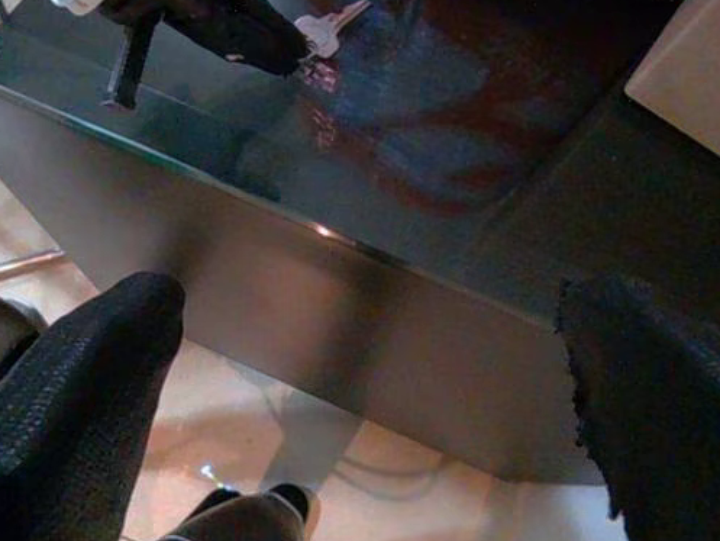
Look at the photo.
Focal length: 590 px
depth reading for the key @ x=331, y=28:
31cm
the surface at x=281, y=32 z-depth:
28cm
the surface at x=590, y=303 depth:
9cm
